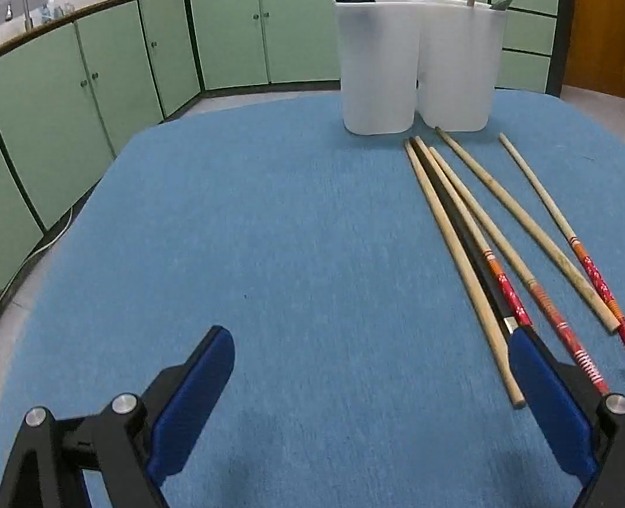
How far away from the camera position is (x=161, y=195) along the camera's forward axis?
284mm

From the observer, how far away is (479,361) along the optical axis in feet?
0.47

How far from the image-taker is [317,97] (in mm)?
399

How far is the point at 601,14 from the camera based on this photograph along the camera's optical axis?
54.59 inches

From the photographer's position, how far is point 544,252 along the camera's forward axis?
0.601 ft

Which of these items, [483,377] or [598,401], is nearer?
[598,401]

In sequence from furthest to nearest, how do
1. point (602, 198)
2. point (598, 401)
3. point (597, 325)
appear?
point (602, 198) > point (597, 325) > point (598, 401)

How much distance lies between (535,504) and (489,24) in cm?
32.0

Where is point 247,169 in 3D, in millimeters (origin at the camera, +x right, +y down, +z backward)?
(-55, -69, -292)

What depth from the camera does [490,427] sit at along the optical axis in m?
0.12

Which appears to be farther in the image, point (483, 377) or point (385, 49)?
point (385, 49)

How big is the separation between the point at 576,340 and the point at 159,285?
23.2 cm

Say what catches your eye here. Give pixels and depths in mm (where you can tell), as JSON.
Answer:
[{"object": "blue tablecloth", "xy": [252, 232], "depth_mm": 232}, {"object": "sink tap", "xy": [27, 16]}]

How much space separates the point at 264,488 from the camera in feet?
0.39

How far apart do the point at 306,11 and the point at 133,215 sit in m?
1.79

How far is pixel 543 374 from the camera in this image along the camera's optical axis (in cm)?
7.9

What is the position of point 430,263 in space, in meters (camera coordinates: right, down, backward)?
(0.065, 0.006, -0.192)

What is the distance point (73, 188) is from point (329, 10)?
147.5cm
